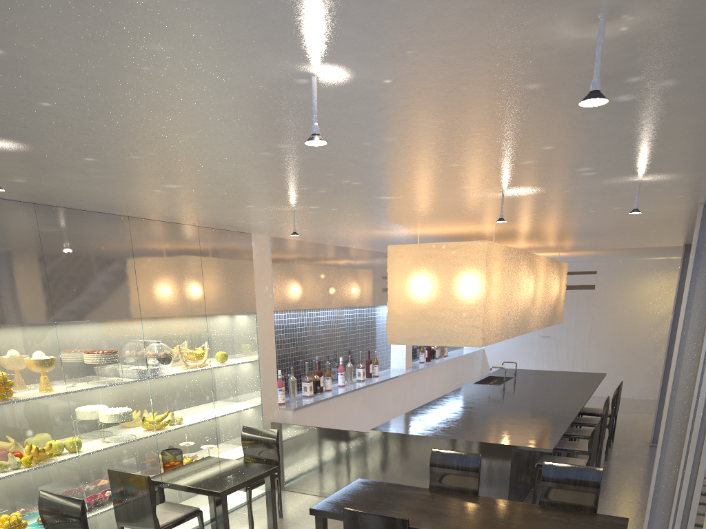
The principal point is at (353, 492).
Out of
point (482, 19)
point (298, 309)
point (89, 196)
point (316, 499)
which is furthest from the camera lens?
point (298, 309)

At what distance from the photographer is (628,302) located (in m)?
5.20

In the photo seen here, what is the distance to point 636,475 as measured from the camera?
3.15 meters

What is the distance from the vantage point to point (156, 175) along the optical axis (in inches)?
51.0

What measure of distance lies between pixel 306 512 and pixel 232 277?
1087mm

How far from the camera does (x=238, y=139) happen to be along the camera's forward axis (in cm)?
100

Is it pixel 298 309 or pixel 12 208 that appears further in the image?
pixel 298 309

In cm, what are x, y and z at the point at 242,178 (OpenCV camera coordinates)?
(-26, -74, 133)

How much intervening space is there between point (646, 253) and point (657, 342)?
136 centimetres

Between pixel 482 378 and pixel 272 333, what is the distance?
6.38 feet

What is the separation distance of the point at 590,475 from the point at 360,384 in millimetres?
1982

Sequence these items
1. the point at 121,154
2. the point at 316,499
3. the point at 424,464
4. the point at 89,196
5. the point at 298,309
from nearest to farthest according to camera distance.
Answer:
the point at 121,154 < the point at 89,196 < the point at 424,464 < the point at 316,499 < the point at 298,309

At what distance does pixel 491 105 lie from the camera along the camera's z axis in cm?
83

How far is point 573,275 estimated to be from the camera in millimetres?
5348

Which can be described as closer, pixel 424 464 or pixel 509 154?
pixel 509 154

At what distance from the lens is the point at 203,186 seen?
142 centimetres

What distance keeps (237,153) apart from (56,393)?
3.47 ft

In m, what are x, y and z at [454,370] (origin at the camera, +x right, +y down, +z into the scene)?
(0.93, -1.11, 5.17)

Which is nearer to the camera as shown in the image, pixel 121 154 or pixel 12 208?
pixel 121 154

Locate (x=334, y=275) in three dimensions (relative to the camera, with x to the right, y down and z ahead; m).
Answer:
(-0.10, -1.23, 3.22)

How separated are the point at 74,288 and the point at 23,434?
0.49m

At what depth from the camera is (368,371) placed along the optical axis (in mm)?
3888

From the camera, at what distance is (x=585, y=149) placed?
109 cm
